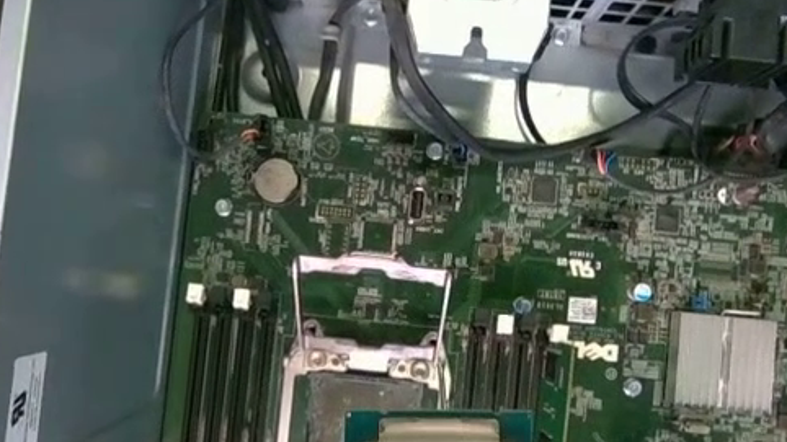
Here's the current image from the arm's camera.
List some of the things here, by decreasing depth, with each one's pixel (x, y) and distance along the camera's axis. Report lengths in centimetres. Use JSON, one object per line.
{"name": "black cable", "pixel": [524, 110], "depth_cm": 30.4}
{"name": "black memory slot", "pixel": [475, 349], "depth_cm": 29.1}
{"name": "black cable", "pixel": [631, 93], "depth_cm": 28.7}
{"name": "silver heatsink", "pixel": [722, 362], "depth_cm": 28.5}

